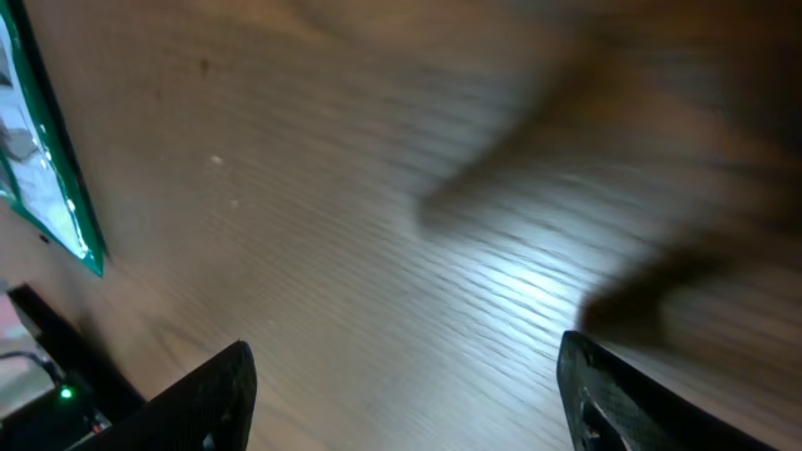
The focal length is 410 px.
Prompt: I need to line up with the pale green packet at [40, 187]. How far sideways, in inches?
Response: Around 8.7 inches to the left.

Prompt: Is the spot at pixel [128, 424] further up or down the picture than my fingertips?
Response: The spot at pixel [128, 424] is further down in the picture.

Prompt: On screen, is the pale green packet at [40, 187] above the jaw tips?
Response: Yes.

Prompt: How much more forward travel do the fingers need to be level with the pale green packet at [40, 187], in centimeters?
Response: Still 16.2 centimeters.

